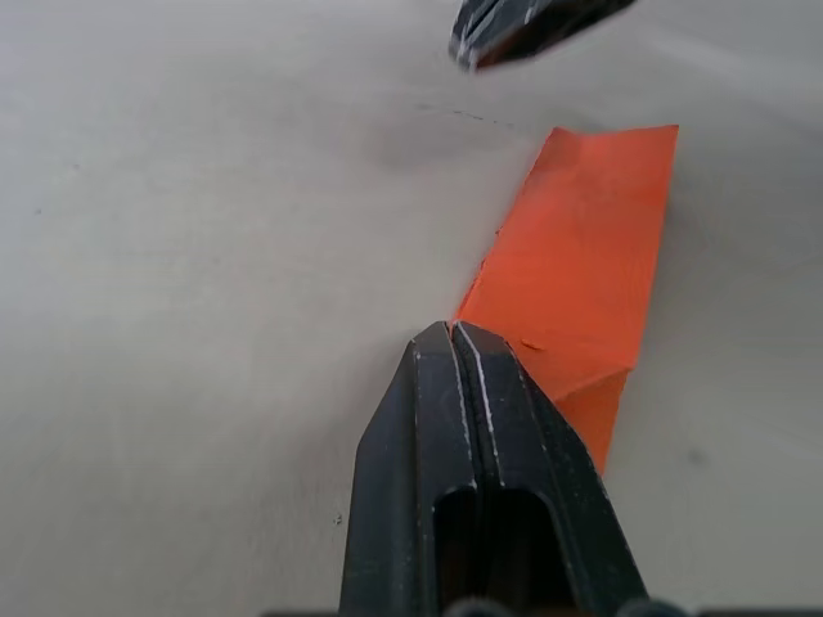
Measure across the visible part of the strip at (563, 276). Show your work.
True size ≈ 3.7 cm
Edge pixels: (488, 253), (648, 302)
Size in the image = √((648 - 488)² + (302 - 253)²) = 167 px
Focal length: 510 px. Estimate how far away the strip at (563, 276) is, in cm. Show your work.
Distance = focal length · true size / size in the image = 510 · 3.7 / 167 = 11.3 cm
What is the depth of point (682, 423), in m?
0.102
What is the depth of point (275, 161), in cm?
13.5
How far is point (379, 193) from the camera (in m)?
0.133
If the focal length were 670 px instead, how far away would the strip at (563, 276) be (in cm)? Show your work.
Distance = focal length · true size / size in the image = 670 · 3.7 / 167 = 14.8 cm
